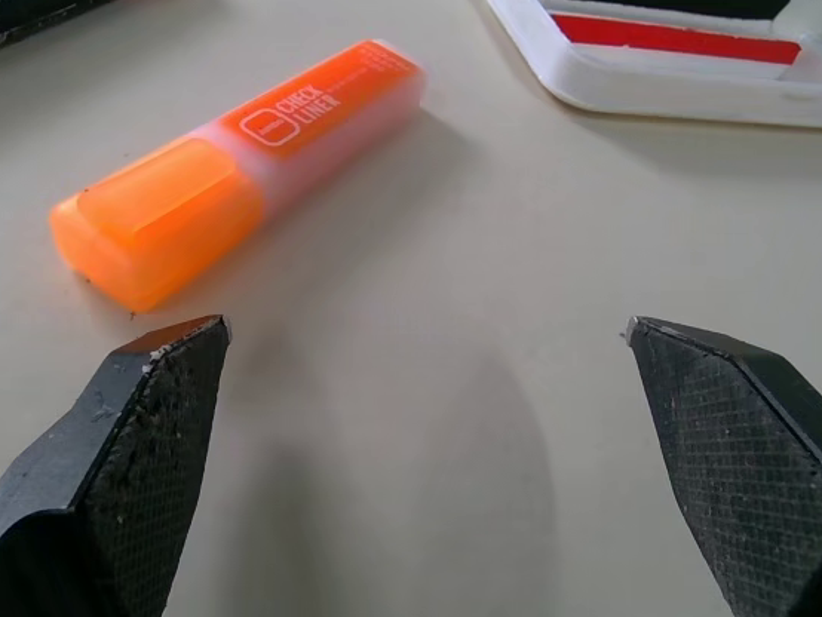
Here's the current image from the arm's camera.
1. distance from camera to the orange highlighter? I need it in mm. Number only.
107
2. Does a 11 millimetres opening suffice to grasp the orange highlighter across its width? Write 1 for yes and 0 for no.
0
